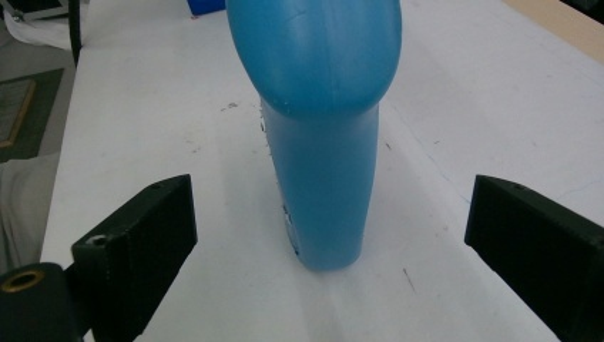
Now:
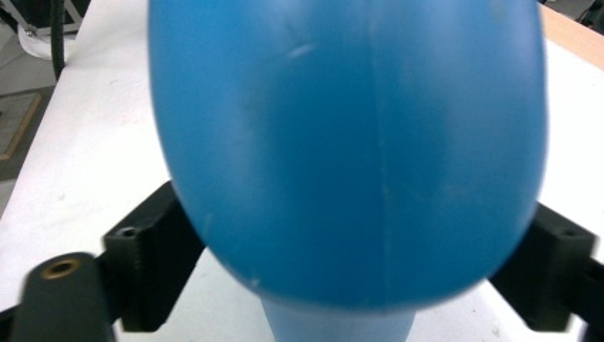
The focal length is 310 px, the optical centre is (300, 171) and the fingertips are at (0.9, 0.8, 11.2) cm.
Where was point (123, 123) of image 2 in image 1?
[143, 93]
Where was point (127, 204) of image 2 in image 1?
[157, 156]
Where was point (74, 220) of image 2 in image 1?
[117, 171]
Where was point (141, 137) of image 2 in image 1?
[160, 104]
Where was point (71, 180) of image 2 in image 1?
[108, 141]
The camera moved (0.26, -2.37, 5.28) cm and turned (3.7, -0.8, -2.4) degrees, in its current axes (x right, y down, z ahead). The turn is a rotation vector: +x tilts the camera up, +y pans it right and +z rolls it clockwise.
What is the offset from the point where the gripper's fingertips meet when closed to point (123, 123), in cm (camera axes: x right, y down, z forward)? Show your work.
Same point in image 1: (143, 93)
Lens distortion: small
With the camera's turn undone = (143, 93) rotated by (-3.7, 0.8, 2.4) degrees = (154, 108)
Shift in x = 154 - 123 = 31 px
Pixels from centre = 154 - 300 = -146 px
Depth = (focal length * move right - pixels from centre * move ahead) / shift = (310 * 0.26 - (-146) * 5.28) / 31 = (80.6 - (-770.88)) / 31 = 851.48 / 31 = 27.5 cm
Right of the camera ≈ -15.9 cm
Down from the camera ≈ -4.3 cm
From the fingertips = (right, down, depth) - fingertips = (-15.9, -4.3, 27.5) - (0.9, 0.8, 11.2) = (-16.8, -5.1, 16.3) cm
Would closing now pinch that exact spot? no
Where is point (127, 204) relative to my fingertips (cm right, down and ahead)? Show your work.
Same point in image 1: (157, 156)
Lens distortion: small
With the camera's turn undone = (157, 156) rotated by (-3.7, 0.8, 2.4) degrees = (163, 170)
Shift in x = 163 - 127 = 36 px
Pixels from centre = 163 - 300 = -137 px
Depth = (focal length * move right - pixels from centre * move ahead) / shift = (310 * 0.26 - (-137) * 5.28) / 36 = (80.6 - (-723.36)) / 36 = 803.96 / 36 = 22.3 cm
Right of the camera = (x - centre x) * depth / focal length = (127 - 300) * 22.3 / 310 = -12.4 cm
Down from the camera = (y - centre y) * depth / focal length = (204 - 171) * 22.3 / 310 = 2.4 cm
From the fingertips = (right, down, depth) - fingertips = (-12.4, 2.4, 22.3) - (0.9, 0.8, 11.2) = (-13.3, 1.6, 11.1) cm
Would closing now pinch that exact spot? no
